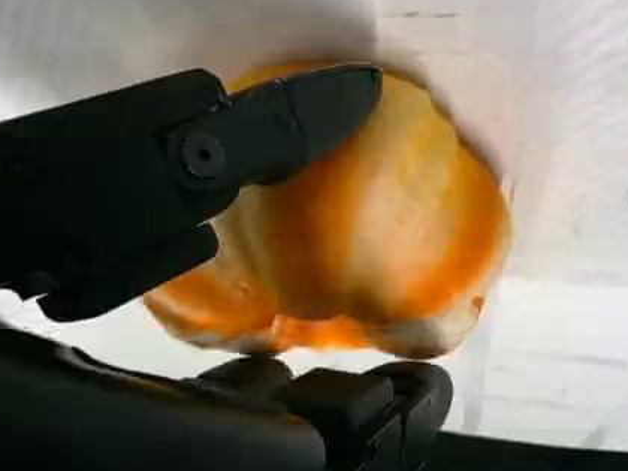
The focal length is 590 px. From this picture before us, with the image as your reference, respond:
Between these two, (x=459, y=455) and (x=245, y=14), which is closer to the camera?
(x=245, y=14)

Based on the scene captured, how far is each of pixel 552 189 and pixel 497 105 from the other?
0.036 meters

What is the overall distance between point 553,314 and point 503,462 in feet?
1.688

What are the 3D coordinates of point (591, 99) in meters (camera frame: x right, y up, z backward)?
(0.062, 0.031, -0.132)

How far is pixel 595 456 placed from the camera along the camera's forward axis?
2.117ft

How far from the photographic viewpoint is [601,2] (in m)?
0.111

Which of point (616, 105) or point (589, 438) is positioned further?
point (589, 438)

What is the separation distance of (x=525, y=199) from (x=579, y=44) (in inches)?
2.26

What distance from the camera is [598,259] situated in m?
0.187

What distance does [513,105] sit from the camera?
0.139 metres

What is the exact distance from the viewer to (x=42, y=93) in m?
0.176

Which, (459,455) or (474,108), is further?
(459,455)

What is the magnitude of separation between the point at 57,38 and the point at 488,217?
117 mm

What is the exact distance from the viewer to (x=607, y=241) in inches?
6.99

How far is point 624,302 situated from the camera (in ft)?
0.688

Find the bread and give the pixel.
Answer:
[365, 236]

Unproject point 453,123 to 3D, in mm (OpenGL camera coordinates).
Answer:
(35, 28, -148)

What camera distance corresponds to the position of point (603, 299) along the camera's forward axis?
8.30 inches
